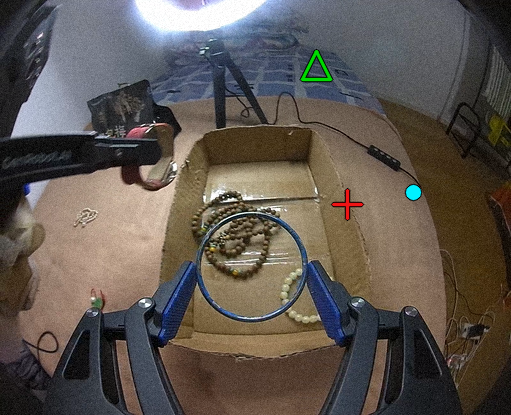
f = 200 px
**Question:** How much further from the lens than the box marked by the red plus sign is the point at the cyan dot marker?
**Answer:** 77 millimetres

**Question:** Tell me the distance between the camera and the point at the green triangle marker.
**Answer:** 693 millimetres

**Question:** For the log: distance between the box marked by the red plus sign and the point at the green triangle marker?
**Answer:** 874 millimetres

